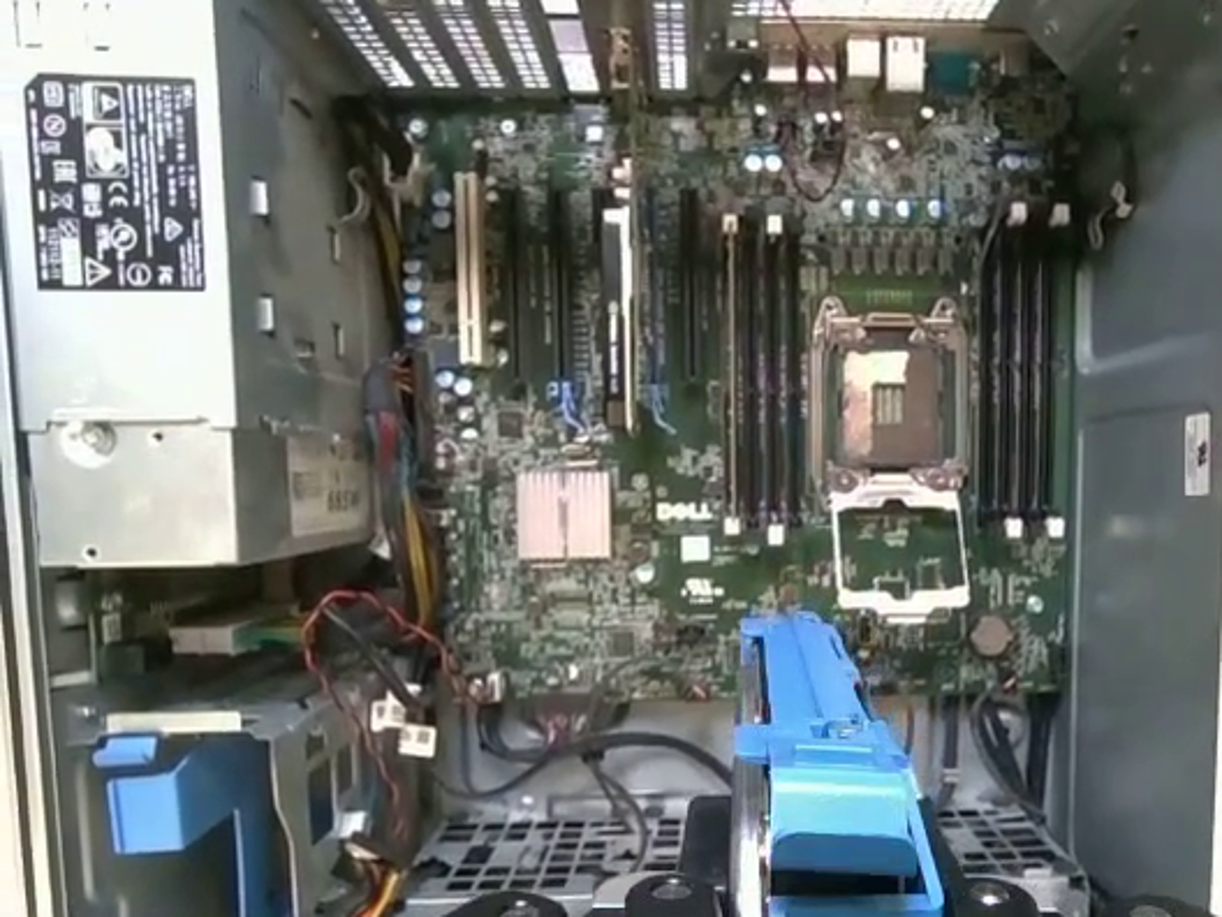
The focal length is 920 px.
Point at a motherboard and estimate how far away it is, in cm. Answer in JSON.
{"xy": [737, 341], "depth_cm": 43.0}
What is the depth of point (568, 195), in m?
0.422
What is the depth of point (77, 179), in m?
0.276
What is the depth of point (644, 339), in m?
0.426
